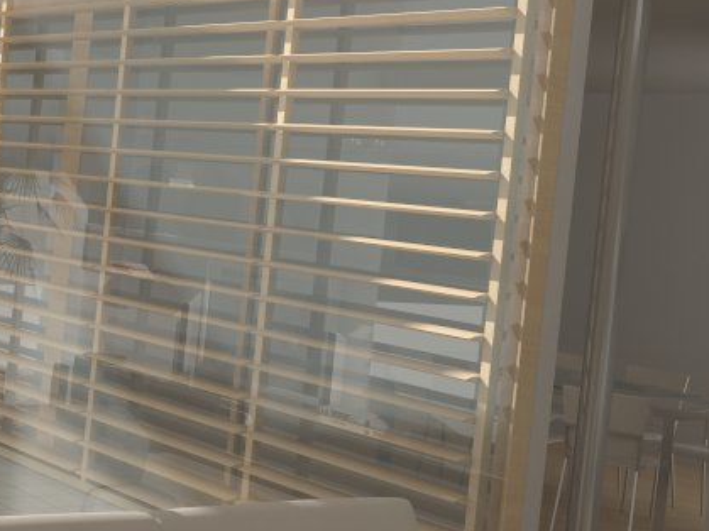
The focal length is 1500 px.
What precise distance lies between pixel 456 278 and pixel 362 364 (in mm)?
512

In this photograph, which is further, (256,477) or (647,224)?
(647,224)

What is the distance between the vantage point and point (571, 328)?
12177 millimetres

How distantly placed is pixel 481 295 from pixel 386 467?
731 millimetres

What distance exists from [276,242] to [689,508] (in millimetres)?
5361

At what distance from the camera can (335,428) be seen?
515 cm

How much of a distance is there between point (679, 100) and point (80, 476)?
7.94 meters

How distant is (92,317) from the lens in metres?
4.47

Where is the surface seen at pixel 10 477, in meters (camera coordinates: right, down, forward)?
(-1.01, 0.63, 4.34)

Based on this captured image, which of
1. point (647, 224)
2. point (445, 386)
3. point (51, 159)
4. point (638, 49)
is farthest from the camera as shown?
point (647, 224)

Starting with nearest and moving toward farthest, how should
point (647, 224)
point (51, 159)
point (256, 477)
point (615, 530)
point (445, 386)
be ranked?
point (51, 159), point (256, 477), point (445, 386), point (615, 530), point (647, 224)

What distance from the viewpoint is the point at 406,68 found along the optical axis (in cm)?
521

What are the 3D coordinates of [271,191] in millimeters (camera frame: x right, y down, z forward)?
(-270, -239, 4874)

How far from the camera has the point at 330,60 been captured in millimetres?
4980

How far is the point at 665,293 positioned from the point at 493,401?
6.15m

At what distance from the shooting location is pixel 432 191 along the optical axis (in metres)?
5.34

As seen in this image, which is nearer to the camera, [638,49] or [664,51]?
[638,49]

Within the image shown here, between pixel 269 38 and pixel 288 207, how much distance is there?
0.55 m

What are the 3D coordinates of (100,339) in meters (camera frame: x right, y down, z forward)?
(-0.77, 0.22, 4.50)

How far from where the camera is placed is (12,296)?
4281mm

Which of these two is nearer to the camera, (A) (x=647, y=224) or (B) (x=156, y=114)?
(B) (x=156, y=114)

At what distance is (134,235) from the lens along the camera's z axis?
454 cm

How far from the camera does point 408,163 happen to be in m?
5.25
